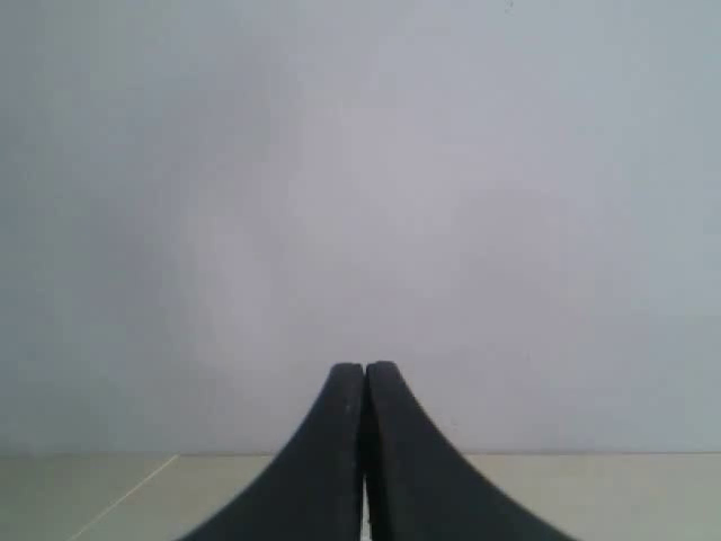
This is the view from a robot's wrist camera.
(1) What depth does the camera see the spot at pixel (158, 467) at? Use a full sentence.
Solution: The camera's distance to the spot at pixel (158, 467) comes out to 82.6 centimeters.
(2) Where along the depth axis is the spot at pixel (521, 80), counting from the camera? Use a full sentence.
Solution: The camera's distance to the spot at pixel (521, 80) comes out to 57.6 centimeters.
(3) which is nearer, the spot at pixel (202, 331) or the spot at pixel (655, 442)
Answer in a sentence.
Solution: Of the spot at pixel (202, 331) and the spot at pixel (655, 442), nearest the camera position is the spot at pixel (655, 442).
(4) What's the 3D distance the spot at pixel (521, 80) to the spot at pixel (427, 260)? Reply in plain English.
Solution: Straight-line distance, the spot at pixel (521, 80) to the spot at pixel (427, 260): 23.0 centimeters.
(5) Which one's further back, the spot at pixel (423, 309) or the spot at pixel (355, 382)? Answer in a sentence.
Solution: Ranking the spot at pixel (423, 309) and the spot at pixel (355, 382) by depth, the farther comes out as the spot at pixel (423, 309).
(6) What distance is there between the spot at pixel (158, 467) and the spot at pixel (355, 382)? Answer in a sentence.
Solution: The estimated distance from the spot at pixel (355, 382) to the spot at pixel (158, 467) is 83.4 centimeters.
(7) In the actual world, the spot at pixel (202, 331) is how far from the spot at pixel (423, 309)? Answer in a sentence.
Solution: As the crow flies, the spot at pixel (202, 331) to the spot at pixel (423, 309) is 31.5 centimeters.
